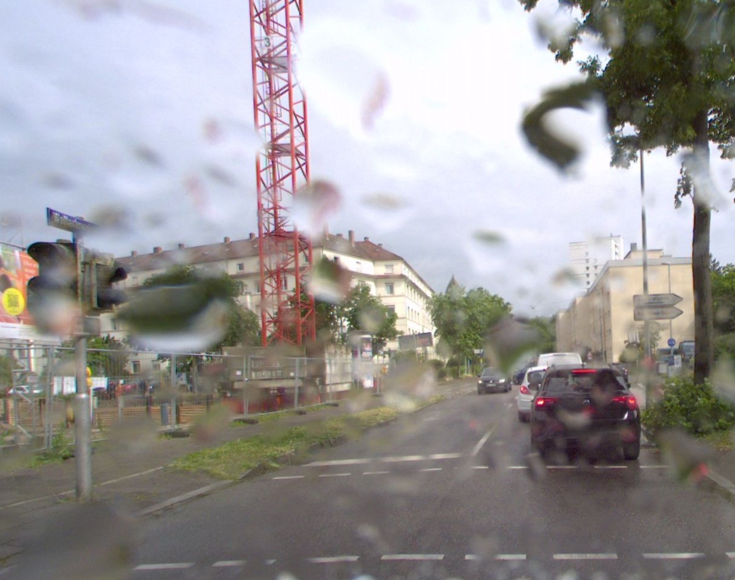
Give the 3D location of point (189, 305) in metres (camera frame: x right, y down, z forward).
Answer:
(-12.34, 1.46, 49.00)

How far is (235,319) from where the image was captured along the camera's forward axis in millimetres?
50191

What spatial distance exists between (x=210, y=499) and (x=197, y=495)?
326mm

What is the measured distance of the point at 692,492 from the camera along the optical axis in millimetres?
8943

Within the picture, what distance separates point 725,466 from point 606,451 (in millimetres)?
1756

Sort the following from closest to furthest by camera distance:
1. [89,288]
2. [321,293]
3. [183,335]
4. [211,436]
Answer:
[89,288]
[211,436]
[321,293]
[183,335]

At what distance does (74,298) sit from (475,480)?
5527mm

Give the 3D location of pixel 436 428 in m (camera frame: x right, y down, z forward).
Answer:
(1.80, 3.53, 14.96)

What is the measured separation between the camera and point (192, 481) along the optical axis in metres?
9.43

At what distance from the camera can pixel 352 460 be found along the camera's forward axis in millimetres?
10591

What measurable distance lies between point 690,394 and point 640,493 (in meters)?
2.75

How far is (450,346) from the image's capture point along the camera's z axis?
2613 inches

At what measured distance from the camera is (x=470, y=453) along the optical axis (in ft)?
32.1

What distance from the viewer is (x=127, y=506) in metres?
7.93

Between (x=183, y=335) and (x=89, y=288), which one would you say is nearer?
(x=89, y=288)

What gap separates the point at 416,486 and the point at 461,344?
5795 cm

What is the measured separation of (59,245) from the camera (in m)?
7.99

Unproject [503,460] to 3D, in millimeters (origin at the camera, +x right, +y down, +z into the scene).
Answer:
(2111, 2614, 8722)

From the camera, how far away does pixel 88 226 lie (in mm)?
8450

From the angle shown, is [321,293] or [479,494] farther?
[321,293]

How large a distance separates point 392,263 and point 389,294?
14.0 ft

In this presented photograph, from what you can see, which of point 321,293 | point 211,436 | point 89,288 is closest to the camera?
point 89,288

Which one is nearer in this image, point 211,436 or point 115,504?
point 115,504
